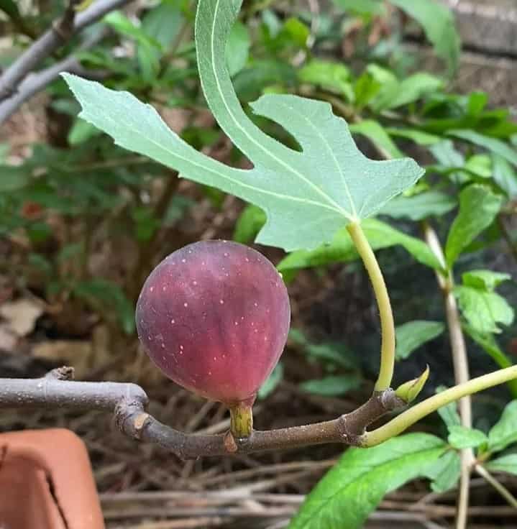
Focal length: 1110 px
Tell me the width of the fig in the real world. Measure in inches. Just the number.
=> 1.5
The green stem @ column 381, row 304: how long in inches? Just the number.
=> 1.7
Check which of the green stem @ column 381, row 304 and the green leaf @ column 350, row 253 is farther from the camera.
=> green leaf
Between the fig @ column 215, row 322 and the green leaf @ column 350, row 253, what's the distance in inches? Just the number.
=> 7.1
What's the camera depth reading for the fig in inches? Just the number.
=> 10.7
